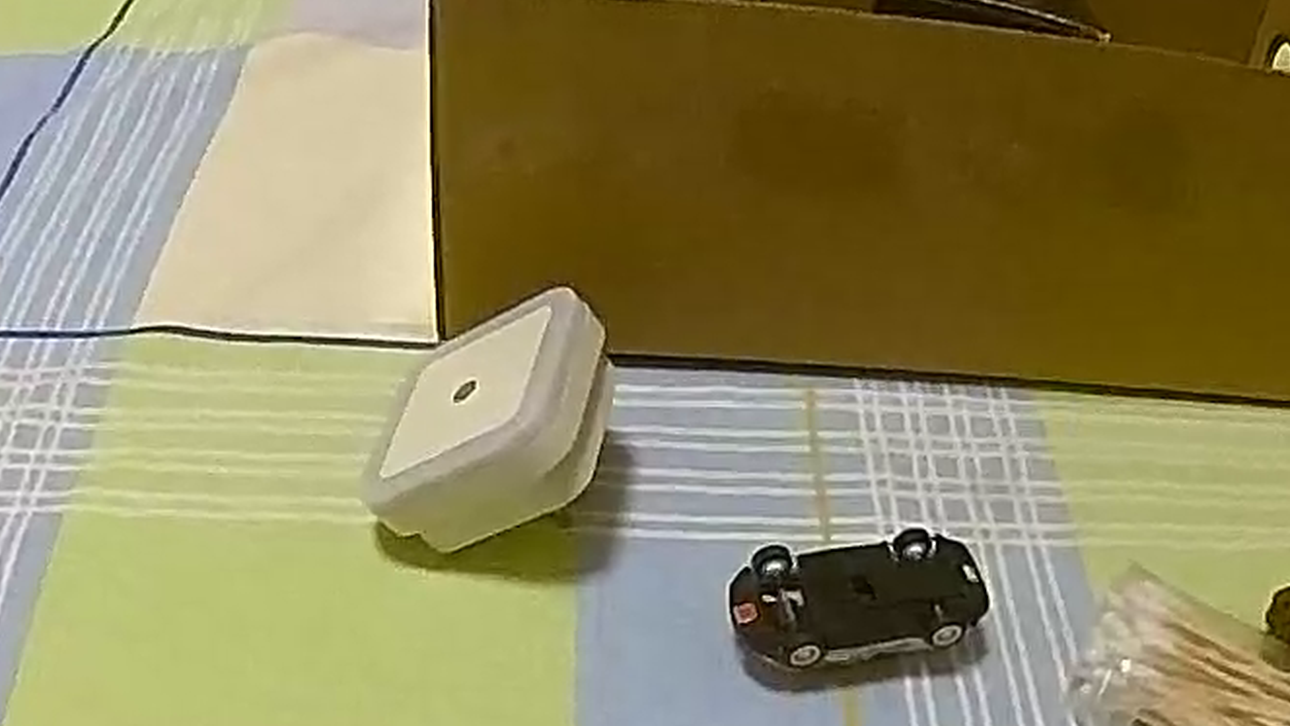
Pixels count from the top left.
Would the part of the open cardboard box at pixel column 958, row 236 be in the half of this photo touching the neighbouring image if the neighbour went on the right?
yes
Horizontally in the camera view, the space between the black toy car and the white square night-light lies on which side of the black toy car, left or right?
left
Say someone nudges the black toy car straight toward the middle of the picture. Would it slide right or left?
left
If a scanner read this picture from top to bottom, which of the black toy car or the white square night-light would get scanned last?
the black toy car
